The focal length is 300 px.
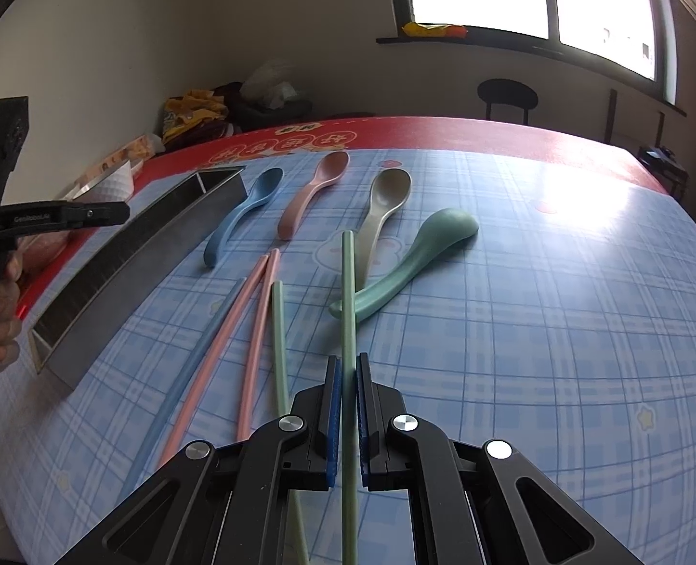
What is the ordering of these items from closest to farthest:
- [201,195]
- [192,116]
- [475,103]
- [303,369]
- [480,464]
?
[480,464], [303,369], [201,195], [192,116], [475,103]

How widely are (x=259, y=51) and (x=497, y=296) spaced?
143.6cm

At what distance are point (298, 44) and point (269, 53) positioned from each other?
5.62 inches

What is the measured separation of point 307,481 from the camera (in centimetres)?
6.4

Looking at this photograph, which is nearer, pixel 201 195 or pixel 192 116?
pixel 201 195

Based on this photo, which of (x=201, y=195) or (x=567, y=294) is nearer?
(x=567, y=294)

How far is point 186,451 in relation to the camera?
0.061m

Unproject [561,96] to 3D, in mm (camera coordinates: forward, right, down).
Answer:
(816, 894, -797)

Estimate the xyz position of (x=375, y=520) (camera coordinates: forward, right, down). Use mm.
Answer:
(93, 12, 98)

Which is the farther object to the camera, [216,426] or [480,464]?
[216,426]

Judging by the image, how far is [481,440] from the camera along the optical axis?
111 millimetres

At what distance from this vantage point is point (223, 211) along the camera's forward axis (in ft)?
0.932

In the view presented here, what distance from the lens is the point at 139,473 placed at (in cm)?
11.1

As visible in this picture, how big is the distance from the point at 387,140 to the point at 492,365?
1.206 feet

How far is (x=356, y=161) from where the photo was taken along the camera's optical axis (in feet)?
1.150

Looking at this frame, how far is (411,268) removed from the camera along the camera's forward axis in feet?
0.619

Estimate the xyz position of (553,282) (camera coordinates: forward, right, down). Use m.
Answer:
(0.170, 0.141, -0.002)

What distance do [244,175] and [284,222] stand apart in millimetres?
197

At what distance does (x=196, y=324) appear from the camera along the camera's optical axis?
18.9 cm

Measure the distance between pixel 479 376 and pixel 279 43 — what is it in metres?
1.430

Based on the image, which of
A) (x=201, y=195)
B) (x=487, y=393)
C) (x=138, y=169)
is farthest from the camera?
(x=138, y=169)

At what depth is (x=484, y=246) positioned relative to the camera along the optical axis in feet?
0.671

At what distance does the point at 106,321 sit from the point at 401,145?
0.404 metres
